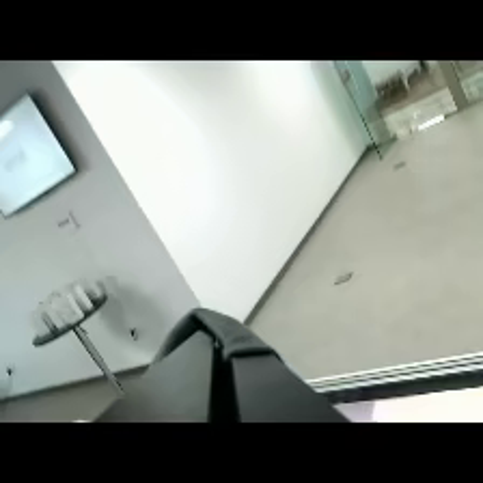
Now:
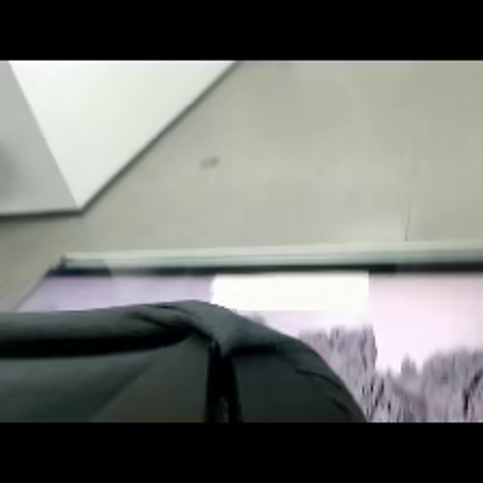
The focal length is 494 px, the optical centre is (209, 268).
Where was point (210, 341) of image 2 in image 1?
on the gripper
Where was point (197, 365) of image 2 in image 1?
on the gripper
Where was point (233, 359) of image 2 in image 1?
on the gripper
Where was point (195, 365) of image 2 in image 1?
on the gripper
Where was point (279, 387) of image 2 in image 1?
on the gripper
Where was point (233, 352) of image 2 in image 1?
on the gripper
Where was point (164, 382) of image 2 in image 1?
on the gripper
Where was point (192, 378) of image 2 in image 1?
on the gripper
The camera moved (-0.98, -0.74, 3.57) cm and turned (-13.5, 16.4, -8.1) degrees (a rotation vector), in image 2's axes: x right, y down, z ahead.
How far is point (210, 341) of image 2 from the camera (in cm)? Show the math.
Same point in image 1: it moves with the camera, so can't triangulate
Depth ≈ 14.2 cm
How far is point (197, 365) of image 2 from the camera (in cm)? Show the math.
Same point in image 1: it moves with the camera, so can't triangulate
Depth ≈ 12.5 cm
